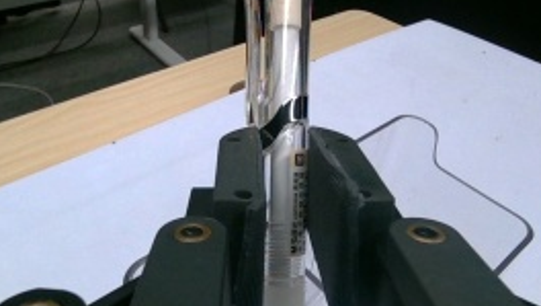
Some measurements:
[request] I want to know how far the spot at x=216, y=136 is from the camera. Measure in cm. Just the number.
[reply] 32.3
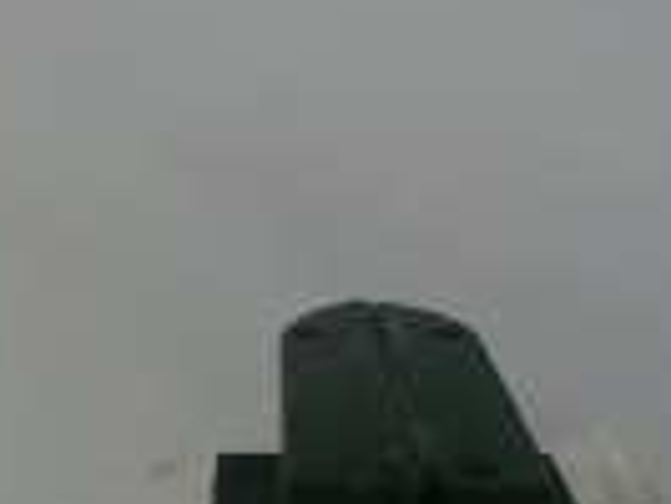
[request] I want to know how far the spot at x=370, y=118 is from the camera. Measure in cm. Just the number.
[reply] 18.5
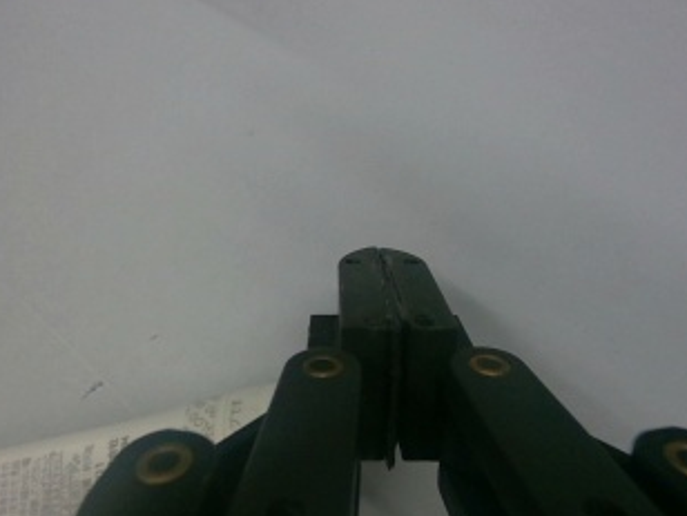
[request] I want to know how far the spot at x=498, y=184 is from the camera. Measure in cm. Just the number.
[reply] 13.2
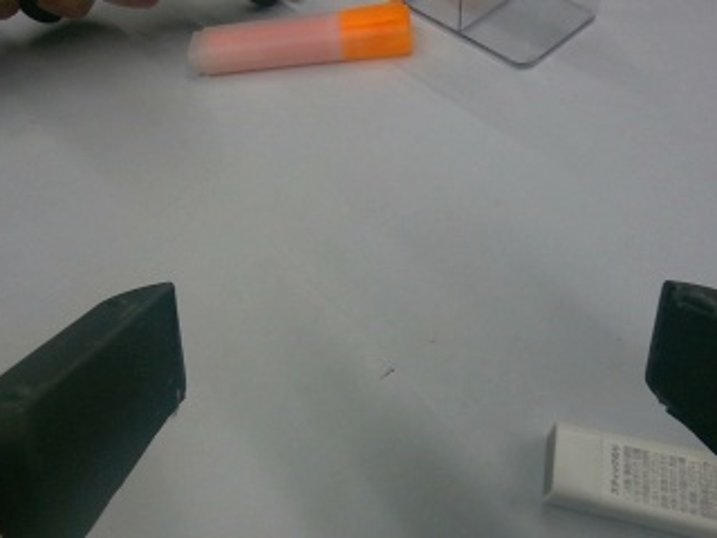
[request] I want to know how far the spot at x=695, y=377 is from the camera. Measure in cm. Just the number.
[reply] 7.7
